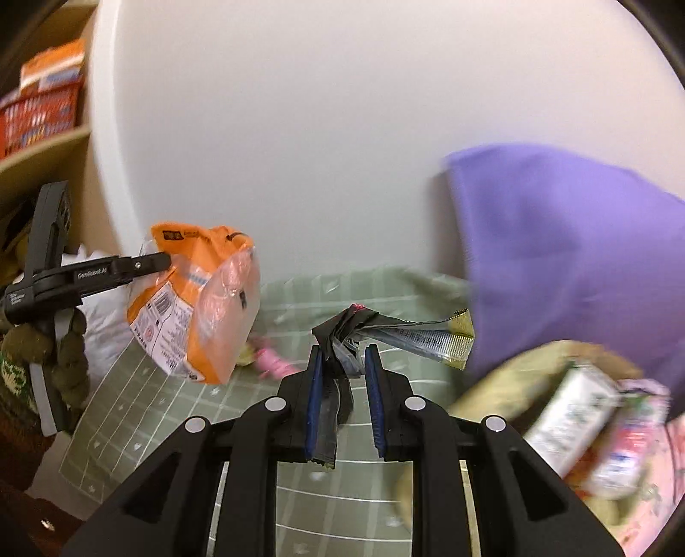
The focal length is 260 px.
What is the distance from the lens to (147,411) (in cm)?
30.8

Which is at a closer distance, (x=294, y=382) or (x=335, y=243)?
(x=294, y=382)

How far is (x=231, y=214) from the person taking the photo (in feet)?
1.257

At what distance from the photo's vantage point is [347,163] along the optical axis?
31.9 cm

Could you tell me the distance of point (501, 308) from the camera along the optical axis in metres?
0.260

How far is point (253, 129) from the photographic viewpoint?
12.05 inches

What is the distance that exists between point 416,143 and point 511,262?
185 millimetres

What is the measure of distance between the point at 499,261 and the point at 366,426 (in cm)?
24.4

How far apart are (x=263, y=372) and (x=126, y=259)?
258mm

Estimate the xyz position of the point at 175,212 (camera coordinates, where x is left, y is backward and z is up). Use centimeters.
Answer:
(30.1, -39.6, 13.5)

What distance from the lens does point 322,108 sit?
0.924 ft

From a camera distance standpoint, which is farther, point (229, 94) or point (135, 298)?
point (229, 94)

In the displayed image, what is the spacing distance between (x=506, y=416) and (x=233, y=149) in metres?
0.451

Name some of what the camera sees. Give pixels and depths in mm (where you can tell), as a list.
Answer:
- purple cloth (568,253): 205 mm
- shelf (43,150)
- mat (180,411): 317 mm

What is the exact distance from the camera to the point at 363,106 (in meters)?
0.274

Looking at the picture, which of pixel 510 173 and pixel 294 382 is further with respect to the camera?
pixel 510 173

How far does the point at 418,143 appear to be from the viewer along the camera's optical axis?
28.9 centimetres

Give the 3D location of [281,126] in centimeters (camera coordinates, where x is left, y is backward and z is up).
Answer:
(8.2, -30.1, 21.5)
